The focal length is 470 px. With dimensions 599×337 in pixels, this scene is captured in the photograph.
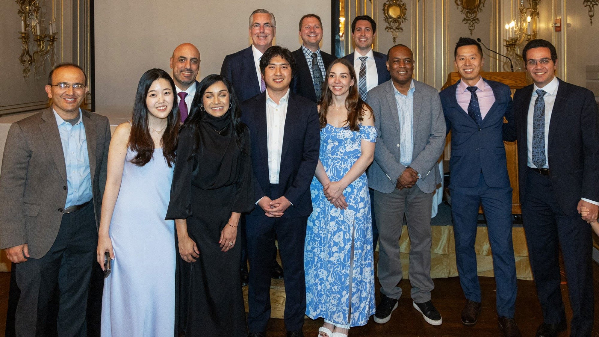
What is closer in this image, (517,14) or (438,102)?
(438,102)

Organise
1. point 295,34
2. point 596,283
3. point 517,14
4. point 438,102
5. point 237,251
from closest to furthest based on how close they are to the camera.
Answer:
point 237,251, point 438,102, point 596,283, point 295,34, point 517,14

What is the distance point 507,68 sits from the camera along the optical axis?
23.3 feet

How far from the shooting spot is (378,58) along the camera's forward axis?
350 cm

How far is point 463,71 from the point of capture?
2.97 meters

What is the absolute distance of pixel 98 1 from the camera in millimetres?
5938

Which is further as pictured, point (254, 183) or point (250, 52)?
point (250, 52)

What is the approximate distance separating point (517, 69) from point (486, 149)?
15.7 ft

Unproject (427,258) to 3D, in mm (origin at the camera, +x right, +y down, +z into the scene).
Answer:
(829, 581, 3076)

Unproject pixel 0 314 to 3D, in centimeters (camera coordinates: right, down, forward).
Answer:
(-202, 98, 320)

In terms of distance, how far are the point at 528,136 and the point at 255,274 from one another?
5.83 ft

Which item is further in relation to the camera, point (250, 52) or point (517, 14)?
point (517, 14)

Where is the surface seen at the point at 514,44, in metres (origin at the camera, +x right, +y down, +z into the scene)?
(3.07, -1.77, 6.77)

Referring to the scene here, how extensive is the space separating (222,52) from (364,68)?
286 centimetres

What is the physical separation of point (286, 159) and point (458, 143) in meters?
1.14

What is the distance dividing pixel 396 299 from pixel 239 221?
4.27 ft

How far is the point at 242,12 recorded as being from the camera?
18.8 feet

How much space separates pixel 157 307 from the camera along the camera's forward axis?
2.32m

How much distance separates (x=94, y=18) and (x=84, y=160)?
4220 millimetres

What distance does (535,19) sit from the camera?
6.51 metres

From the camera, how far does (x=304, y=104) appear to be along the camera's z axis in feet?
8.68

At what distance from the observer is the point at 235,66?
3.23 meters

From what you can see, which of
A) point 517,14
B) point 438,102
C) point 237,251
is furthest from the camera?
point 517,14
